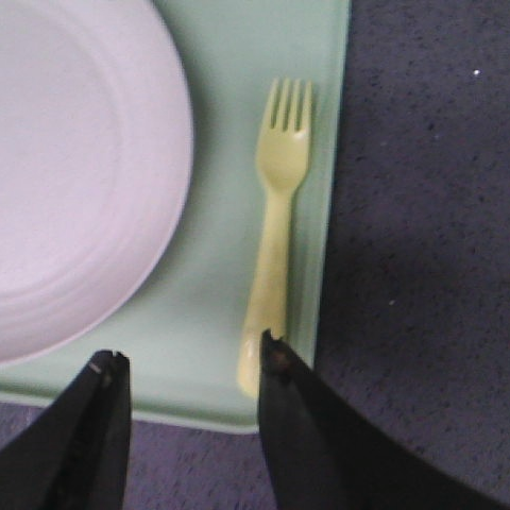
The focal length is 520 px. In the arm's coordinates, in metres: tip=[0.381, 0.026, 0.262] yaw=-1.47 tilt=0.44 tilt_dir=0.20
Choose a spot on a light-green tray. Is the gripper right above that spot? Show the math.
Light-green tray: at (176, 329)
Where the gripper would land: (206, 328)
Gap right in the picture ~ -0.014 m
Gap up in the picture ~ 0.000 m
Picture right, in the arm's axes = (cos(yaw), sin(yaw)) = (cos(-1.47), sin(-1.47)) = (0.101, -0.995)
Picture up, in the arm's axes = (-sin(yaw), cos(yaw)) = (0.995, 0.101)
Move = gap right * picture right + gap up * picture up = -0.014 * (0.101, -0.995) + 0.000 * (0.995, 0.101) = (-0.001, 0.014) m
Goal = tip + move = (0.381, 0.026) + (-0.001, 0.014) = (0.380, 0.040) m
Distance to move = sqrt((-0.001)**2 + 0.014**2) = 0.014 m
Lined up (within 0.02 m)? 0.014 < 0.02, so yes
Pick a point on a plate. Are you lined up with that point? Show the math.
Plate: at (26, 158)
Where the gripper would land: (206, 328)
Gap right in the picture ~ -0.088 m
Gap up in the picture ~ 0.088 m
Picture right, in the arm's axes = (cos(yaw), sin(yaw)) = (cos(-1.47), sin(-1.47)) = (0.101, -0.995)
Picture up, in the arm's axes = (-sin(yaw), cos(yaw)) = (0.995, 0.101)
Move = gap right * picture right + gap up * picture up = -0.088 * (0.101, -0.995) + 0.088 * (0.995, 0.101) = (0.079, 0.096) m
Goal = tip + move = (0.381, 0.026) + (0.079, 0.096) = (0.460, 0.122) m
Distance to move = sqrt(0.079**2 + 0.096**2) = 0.124 m
Lined up (within 0.02 m)? 0.124 >= 0.02, so no
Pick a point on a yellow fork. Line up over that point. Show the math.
Yellow fork: at (283, 151)
Where the gripper would land: (206, 328)
Gap right in the picture ~ 0.041 m
Gap up in the picture ~ 0.087 m
Picture right, in the arm's axes = (cos(yaw), sin(yaw)) = (cos(-1.47), sin(-1.47)) = (0.101, -0.995)
Picture up, in the arm's axes = (-sin(yaw), cos(yaw)) = (0.995, 0.101)
Move = gap right * picture right + gap up * picture up = 0.041 * (0.101, -0.995) + 0.087 * (0.995, 0.101) = (0.091, -0.032) m
Goal = tip + move = (0.381, 0.026) + (0.091, -0.032) = (0.472, -0.006) m
Distance to move = sqrt(0.091**2 + (-0.032)**2) = 0.096 m
Lined up already (within 0.02 m)? 0.096 >= 0.02, so no
